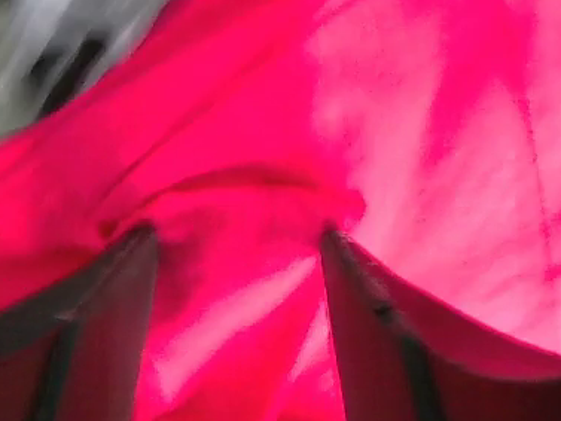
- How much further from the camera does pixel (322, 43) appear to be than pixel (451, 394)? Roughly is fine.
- Roughly 7 cm.
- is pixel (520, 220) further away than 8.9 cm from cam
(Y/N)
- Y
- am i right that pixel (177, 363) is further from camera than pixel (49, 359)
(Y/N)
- Y
